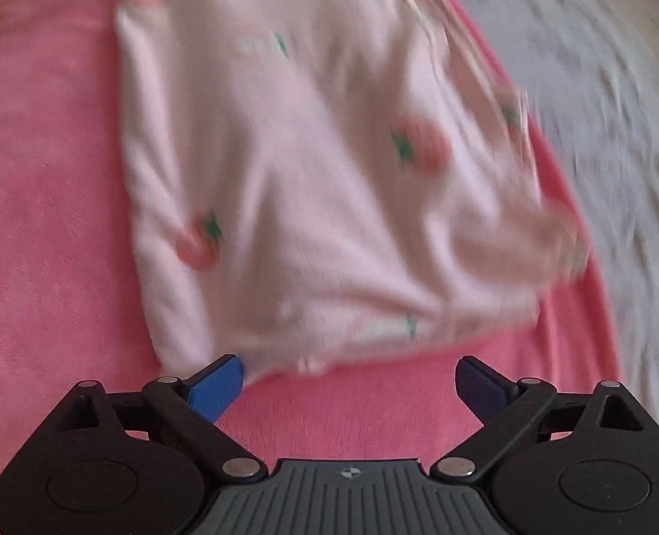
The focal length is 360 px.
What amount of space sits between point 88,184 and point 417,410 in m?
0.23

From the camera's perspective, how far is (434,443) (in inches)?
7.36

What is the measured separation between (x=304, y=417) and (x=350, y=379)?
0.105ft

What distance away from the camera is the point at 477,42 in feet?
0.71

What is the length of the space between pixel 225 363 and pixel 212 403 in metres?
0.02

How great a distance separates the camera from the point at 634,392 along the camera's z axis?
0.670ft

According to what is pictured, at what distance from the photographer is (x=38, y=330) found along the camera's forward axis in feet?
0.52

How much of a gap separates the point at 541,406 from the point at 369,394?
0.410ft

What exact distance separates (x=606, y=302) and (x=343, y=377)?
0.18 m

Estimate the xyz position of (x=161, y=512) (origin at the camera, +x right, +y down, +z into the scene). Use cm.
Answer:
(-2.7, 3.8, 4.3)

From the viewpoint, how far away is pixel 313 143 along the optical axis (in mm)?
182

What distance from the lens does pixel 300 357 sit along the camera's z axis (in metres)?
0.15

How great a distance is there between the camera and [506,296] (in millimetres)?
168

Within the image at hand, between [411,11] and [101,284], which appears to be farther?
[411,11]

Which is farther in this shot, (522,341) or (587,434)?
(522,341)

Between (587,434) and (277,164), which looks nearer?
(587,434)

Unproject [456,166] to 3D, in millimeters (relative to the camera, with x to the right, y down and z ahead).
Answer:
(67, -54, 181)

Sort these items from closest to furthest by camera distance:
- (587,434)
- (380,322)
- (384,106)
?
1. (587,434)
2. (380,322)
3. (384,106)

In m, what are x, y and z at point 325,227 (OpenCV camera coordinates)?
(-0.002, -0.019, 0.172)

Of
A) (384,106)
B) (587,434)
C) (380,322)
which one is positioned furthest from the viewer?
(384,106)

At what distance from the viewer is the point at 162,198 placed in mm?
179

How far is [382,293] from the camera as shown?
0.548ft

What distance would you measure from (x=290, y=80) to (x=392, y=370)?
170mm
